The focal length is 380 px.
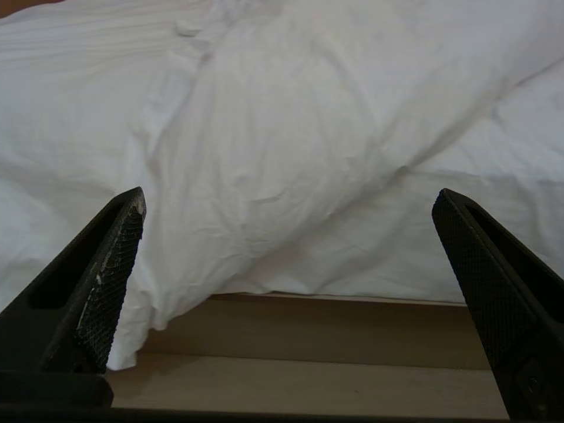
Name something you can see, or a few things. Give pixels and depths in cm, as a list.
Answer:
- hanging duvet (208, 177): 41.8 cm

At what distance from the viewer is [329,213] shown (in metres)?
0.470

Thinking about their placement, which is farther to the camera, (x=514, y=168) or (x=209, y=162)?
(x=514, y=168)

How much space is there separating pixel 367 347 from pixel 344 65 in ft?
1.904

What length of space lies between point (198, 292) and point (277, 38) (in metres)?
0.355

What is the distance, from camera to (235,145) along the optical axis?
1.387 ft

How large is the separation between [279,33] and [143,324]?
0.432 meters

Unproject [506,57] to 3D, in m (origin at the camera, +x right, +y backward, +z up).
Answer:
(0.320, -0.568, 0.220)

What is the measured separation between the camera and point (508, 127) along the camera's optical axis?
1.851 feet

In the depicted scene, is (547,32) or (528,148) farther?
(547,32)

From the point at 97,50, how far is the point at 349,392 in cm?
80.6

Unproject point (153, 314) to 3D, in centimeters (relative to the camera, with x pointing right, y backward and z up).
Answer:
(-16.2, -46.8, -12.9)

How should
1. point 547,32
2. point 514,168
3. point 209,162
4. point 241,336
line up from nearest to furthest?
point 209,162 → point 514,168 → point 547,32 → point 241,336

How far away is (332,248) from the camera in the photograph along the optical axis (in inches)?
21.69

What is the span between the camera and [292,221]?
452mm

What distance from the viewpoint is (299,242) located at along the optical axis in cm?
54.6

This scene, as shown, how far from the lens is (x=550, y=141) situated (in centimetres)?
54.5

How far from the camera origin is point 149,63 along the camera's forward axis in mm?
549
